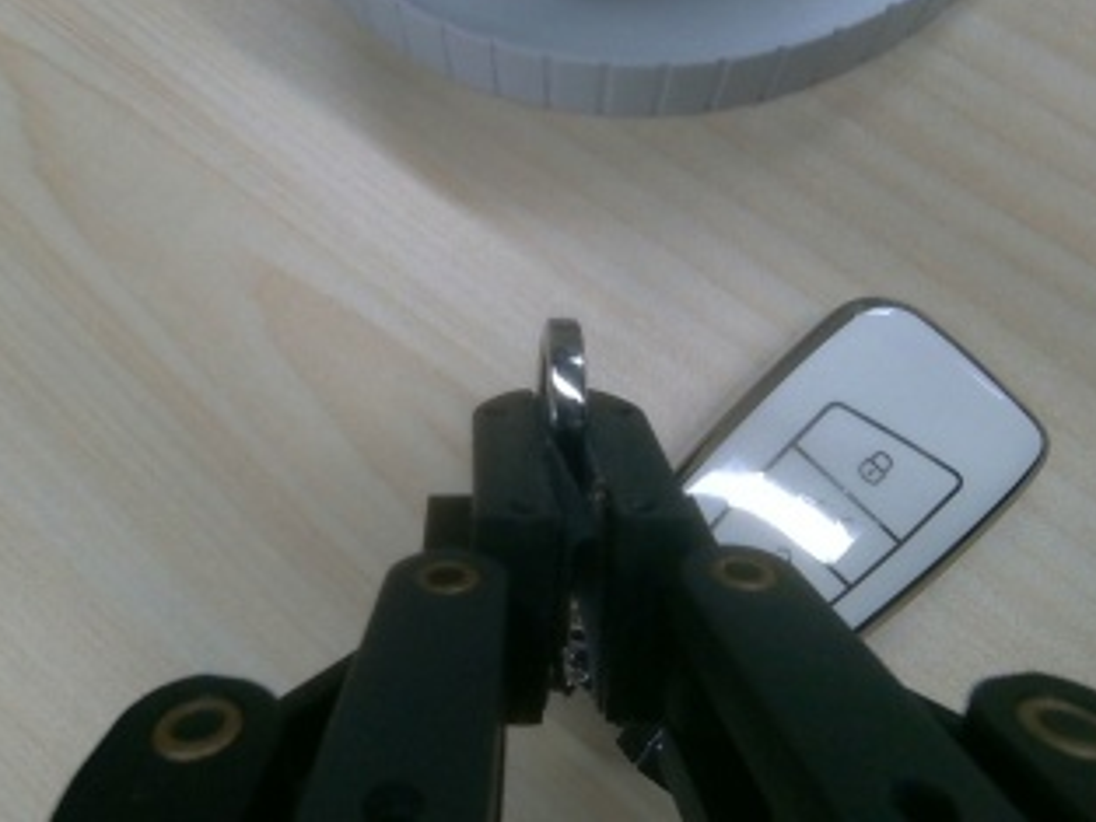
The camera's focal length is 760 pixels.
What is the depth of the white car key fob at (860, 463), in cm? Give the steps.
Real size: about 4.4 cm
Edges: (770, 374), (951, 554)
Size in the image = sqrt((951 - 770)^2 + (554 - 374)^2) = 255 px
Depth = focal length * real size / size in the image = 760 * 4.4 / 255 = 13.1 cm
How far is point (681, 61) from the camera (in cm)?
13.9
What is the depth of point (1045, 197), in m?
0.143
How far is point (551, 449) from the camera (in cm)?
9.8
